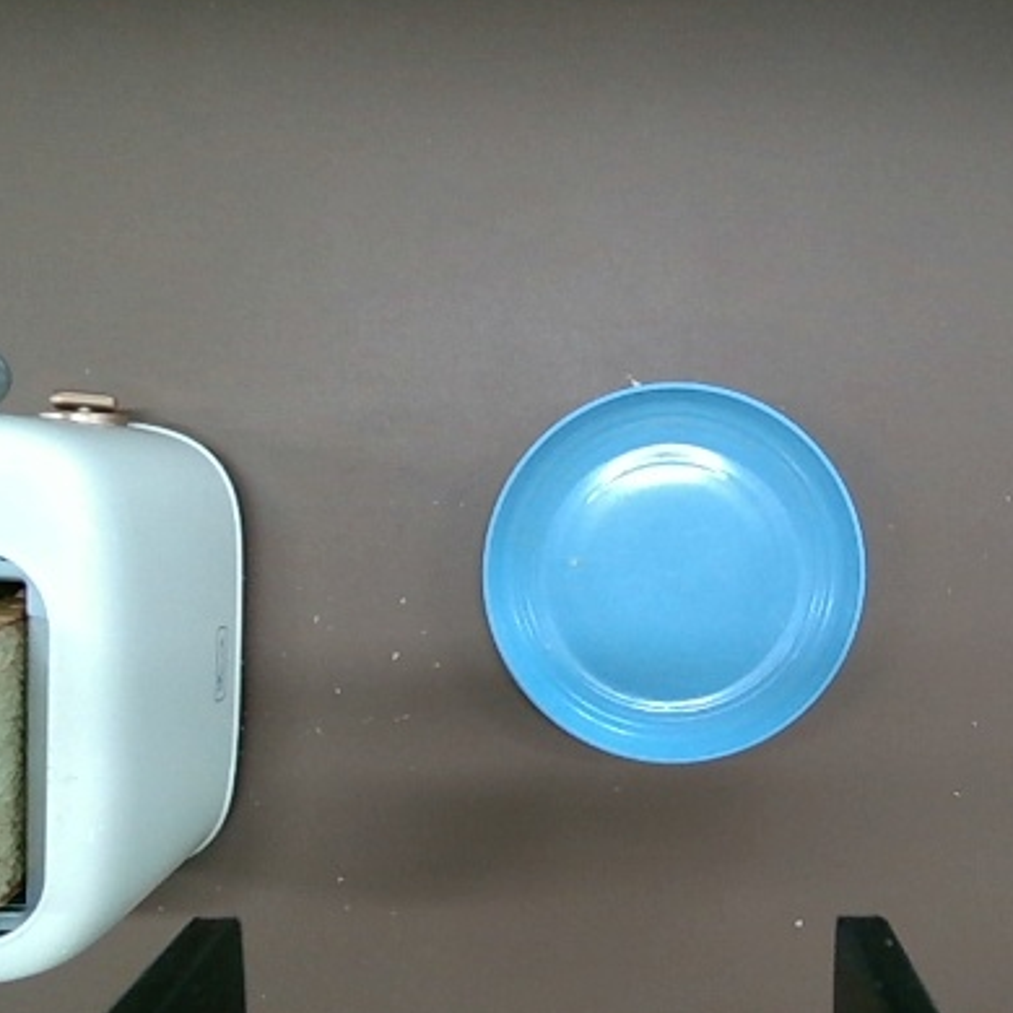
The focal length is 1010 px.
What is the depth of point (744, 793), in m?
0.56
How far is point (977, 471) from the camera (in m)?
0.55
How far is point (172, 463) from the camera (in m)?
0.46
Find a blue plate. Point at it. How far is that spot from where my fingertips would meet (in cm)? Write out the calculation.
Where the fingertips would meet: at (544, 939), depth ≈ 16.4 cm
Blue plate: at (676, 572), depth ≈ 54.2 cm
Ahead = object depth - fingertip depth = 54.2 - 16.4 = 37.8 cm
Right of the fingertips ≈ 4.8 cm
Down from the fingertips ≈ -5.5 cm
Distance = sqrt(ahead^2 + right^2 + down^2) = sqrt(37.8^2 + 4.8^2 + (-5.5)^2) = 38.5 cm
